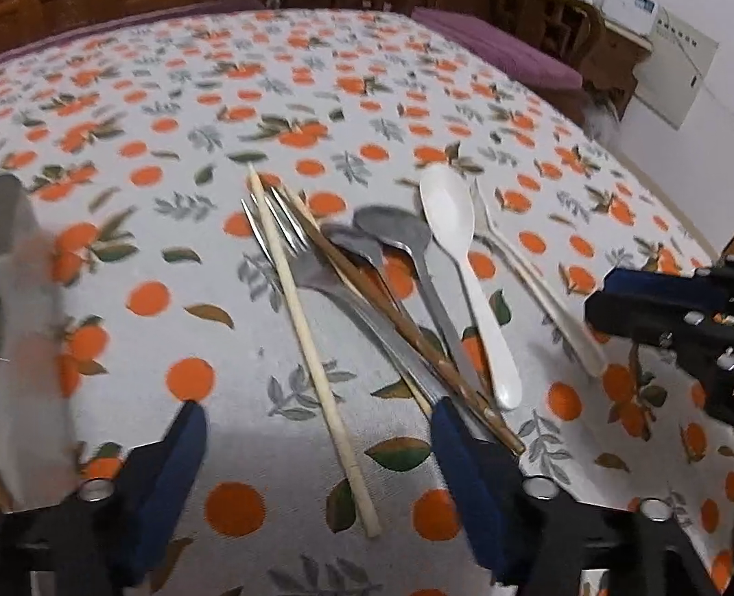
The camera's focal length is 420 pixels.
i need the depth for pixel (x=250, y=366)
[A] 0.247 meters
[B] 0.170 meters
B
is the camera less than 0.3 meters away from pixel (x=670, y=331)
[A] No
[B] Yes
B
What's the camera depth reading for pixel (x=311, y=298)?
[A] 0.200 meters
[B] 0.419 meters
A
